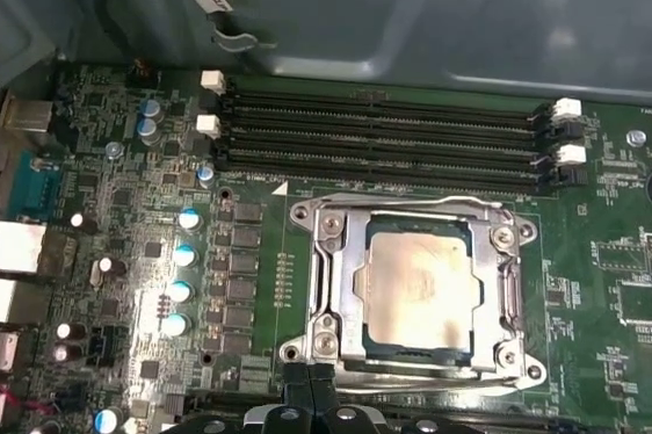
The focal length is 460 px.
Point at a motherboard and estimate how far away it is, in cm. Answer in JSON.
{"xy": [131, 225], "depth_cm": 18.9}
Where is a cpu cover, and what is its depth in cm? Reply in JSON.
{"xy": [333, 284], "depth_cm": 17.9}
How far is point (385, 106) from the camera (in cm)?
20.0
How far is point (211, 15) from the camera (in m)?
0.174
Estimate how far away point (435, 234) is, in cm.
18.6
